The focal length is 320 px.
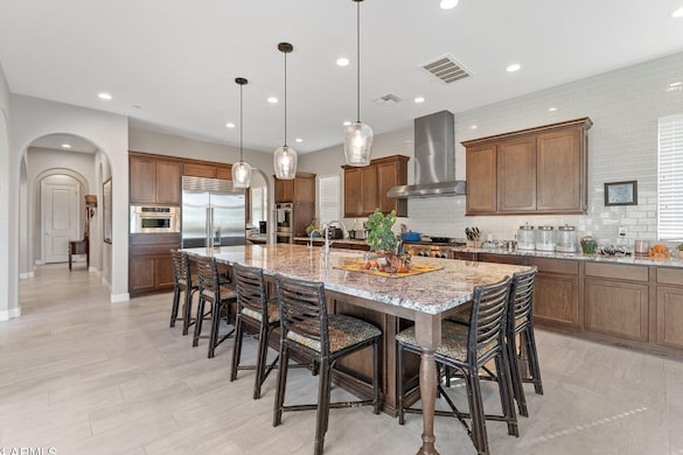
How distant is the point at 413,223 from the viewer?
19.2 feet

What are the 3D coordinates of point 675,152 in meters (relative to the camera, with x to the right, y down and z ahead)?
(3.56, -0.80, 3.39)

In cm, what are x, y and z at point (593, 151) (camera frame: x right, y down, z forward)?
(306, -93, 388)

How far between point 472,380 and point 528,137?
358 centimetres

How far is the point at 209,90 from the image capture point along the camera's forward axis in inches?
171

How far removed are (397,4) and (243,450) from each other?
3275 mm

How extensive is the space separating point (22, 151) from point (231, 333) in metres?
3.98

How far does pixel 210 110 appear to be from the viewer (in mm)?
5091

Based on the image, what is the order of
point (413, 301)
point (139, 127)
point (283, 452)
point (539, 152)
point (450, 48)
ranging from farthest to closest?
point (139, 127)
point (539, 152)
point (450, 48)
point (283, 452)
point (413, 301)

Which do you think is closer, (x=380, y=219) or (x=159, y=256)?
(x=380, y=219)

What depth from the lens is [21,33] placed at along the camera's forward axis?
306cm

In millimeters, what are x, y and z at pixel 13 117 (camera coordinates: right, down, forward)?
(-4406, -1484, 4429)

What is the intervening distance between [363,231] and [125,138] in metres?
4.42

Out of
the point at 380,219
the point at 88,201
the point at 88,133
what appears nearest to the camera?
the point at 380,219

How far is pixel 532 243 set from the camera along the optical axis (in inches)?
166

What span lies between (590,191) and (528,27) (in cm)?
219

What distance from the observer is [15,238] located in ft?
14.6

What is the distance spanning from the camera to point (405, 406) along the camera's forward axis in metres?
2.10

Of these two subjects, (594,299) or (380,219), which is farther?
(594,299)

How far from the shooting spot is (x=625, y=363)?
2.85 meters

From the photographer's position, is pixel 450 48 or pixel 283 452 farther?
pixel 450 48

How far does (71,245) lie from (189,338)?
7713 millimetres

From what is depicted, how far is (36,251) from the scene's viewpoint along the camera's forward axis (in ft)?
30.0
